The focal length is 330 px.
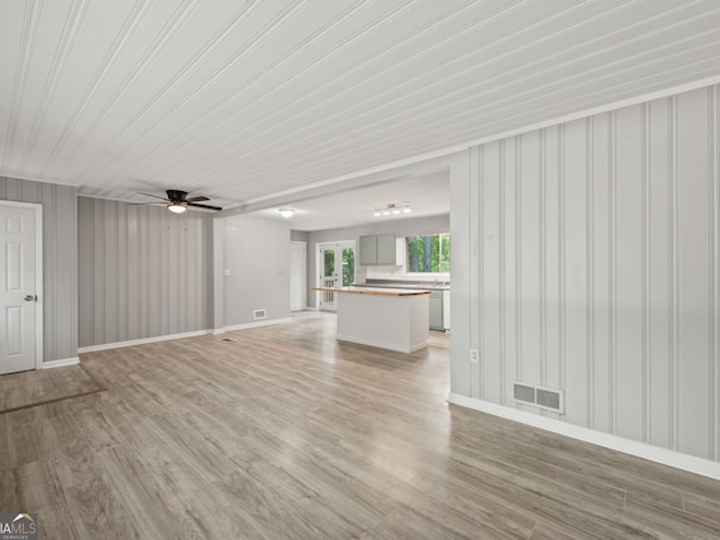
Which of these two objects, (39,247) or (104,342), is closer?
(39,247)

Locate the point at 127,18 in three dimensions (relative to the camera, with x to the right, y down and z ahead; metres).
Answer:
(-1.09, -1.18, 1.55)

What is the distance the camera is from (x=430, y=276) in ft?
25.5

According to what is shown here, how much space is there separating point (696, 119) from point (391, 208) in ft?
14.7

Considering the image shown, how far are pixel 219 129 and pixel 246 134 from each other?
0.22 m

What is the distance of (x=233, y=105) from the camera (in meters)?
2.39

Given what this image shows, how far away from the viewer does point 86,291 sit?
207 inches

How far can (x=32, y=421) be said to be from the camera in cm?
285

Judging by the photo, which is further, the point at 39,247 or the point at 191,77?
the point at 39,247

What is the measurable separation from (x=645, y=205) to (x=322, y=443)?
9.42 ft

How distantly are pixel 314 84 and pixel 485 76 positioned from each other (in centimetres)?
105

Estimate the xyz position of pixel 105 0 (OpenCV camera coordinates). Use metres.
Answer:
(-1.11, -1.17, 1.45)

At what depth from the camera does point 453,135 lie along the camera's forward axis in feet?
9.62

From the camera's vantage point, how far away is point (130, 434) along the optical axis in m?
2.61

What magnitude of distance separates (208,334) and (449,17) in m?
6.60

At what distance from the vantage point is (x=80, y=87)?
2148mm

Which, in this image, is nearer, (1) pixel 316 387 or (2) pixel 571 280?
(2) pixel 571 280

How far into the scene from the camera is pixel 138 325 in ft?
19.1

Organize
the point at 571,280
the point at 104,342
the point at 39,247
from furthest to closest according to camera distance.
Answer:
the point at 104,342 > the point at 39,247 > the point at 571,280

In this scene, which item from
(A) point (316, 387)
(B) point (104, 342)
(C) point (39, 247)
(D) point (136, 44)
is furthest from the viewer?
(B) point (104, 342)

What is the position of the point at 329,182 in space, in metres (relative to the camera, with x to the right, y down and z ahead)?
(-0.41, -1.17, 4.44)

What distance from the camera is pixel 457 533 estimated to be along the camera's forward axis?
161cm

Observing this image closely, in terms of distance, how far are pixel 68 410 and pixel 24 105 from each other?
2.60 meters
